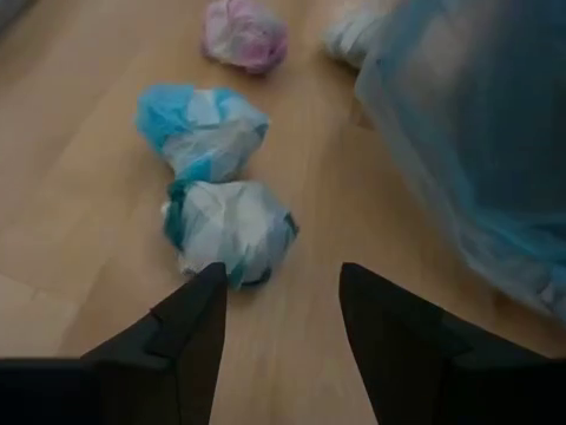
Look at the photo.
Q1. What is the distance between the camera and the blue wad at pixel <201, 123>?
A1. about 6.3 in

Q2. What is the distance between the camera and point <495, 165>?
A2. about 6.4 in

Q3. What is the distance between the camera and the white-and-blue wad at pixel <224, 230>?
A3. about 5.6 in

Q4. What is the distance between the camera and point <356, 257>?
A4. about 7.4 in

